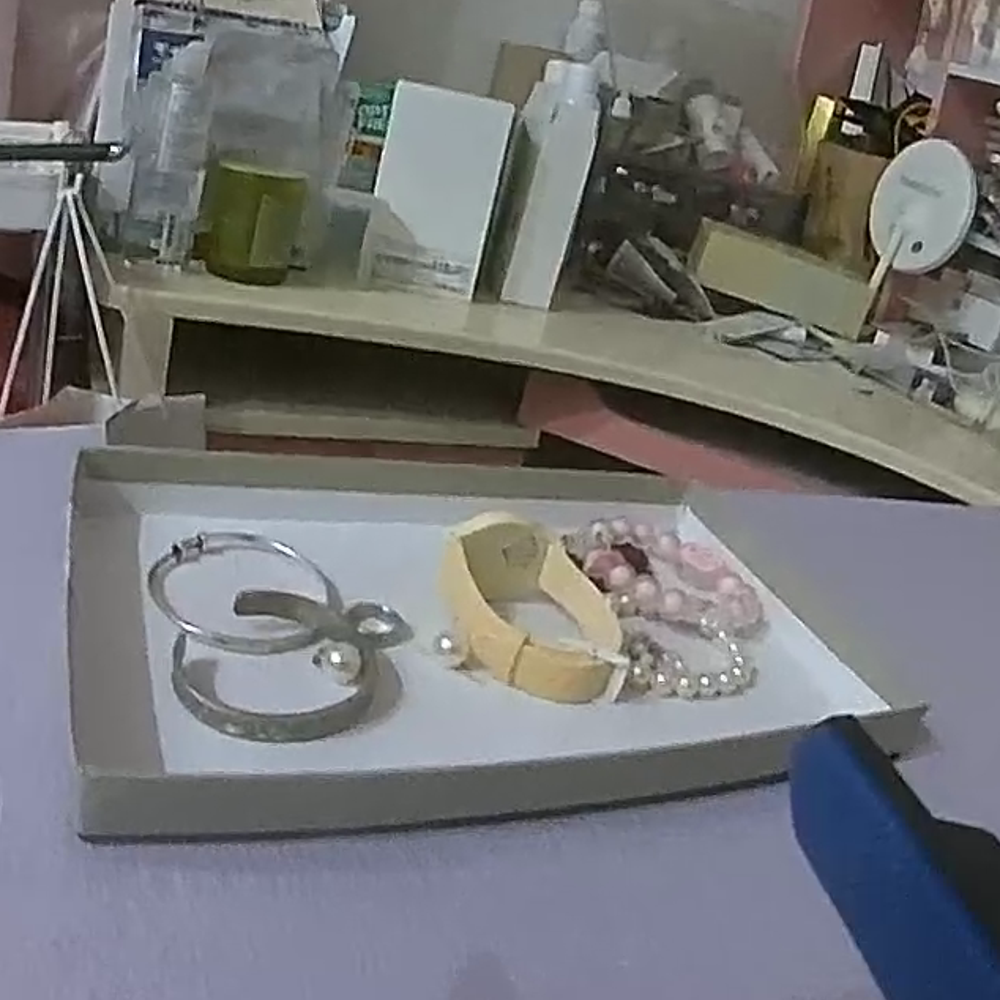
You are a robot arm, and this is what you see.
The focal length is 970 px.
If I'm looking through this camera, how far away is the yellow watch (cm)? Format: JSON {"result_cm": 36.9}
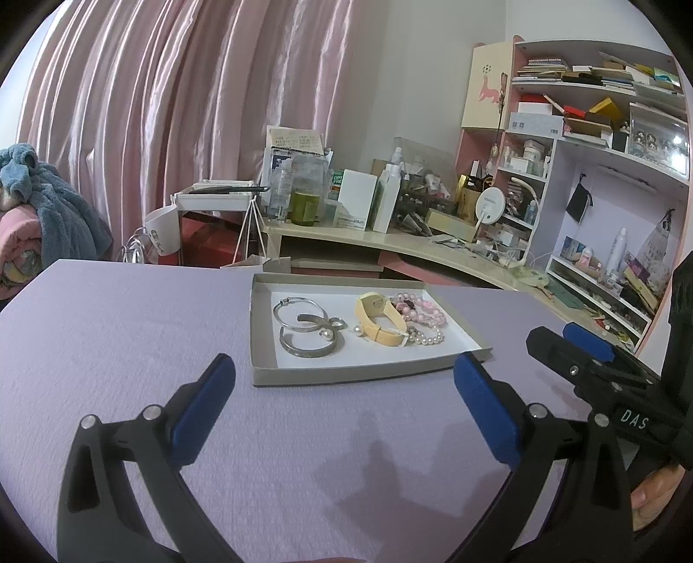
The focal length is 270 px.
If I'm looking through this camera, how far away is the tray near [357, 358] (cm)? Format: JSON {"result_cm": 28.9}
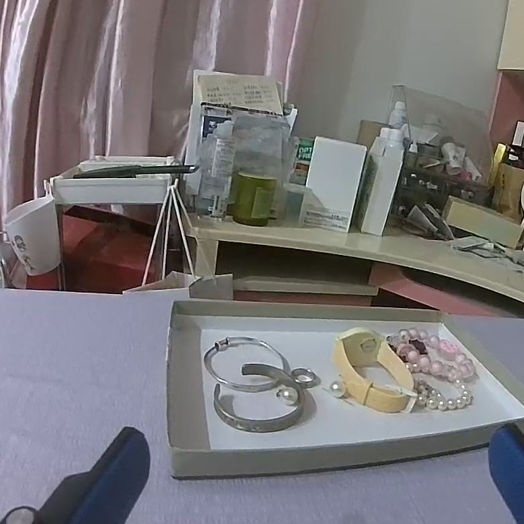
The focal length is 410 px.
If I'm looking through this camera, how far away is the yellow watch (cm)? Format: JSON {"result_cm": 35.5}
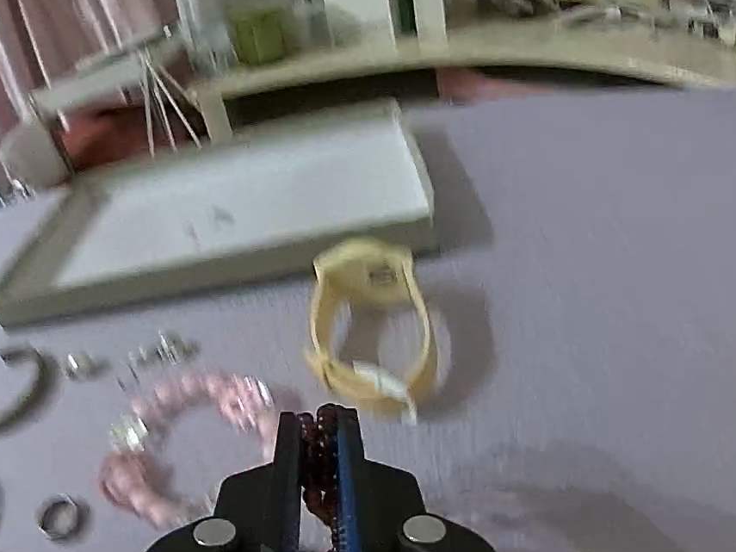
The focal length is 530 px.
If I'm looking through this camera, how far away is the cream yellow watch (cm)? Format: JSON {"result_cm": 23.9}
